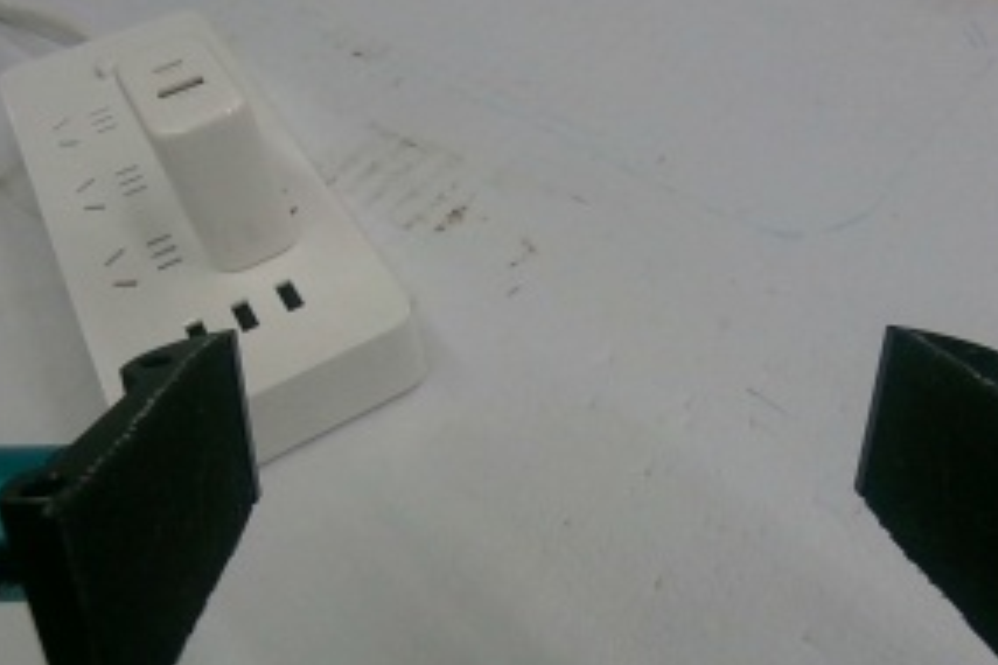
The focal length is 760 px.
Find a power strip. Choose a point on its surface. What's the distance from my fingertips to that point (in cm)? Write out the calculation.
Where the fingertips would meet: pixel (556, 456), depth ≈ 11.2 cm
Power strip: pixel (313, 323), depth ≈ 21.5 cm
Ahead = object depth - fingertip depth = 21.5 - 11.2 = 10.3 cm
Right of the fingertips ≈ -6.0 cm
Down from the fingertips ≈ -3.2 cm
Distance = √(ahead² + right² + down²) = √(10.3² + (-6.0)² + (-3.2)²) = 12.3 cm
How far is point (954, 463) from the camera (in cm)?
8.7
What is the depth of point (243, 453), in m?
0.104
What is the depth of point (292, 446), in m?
0.224
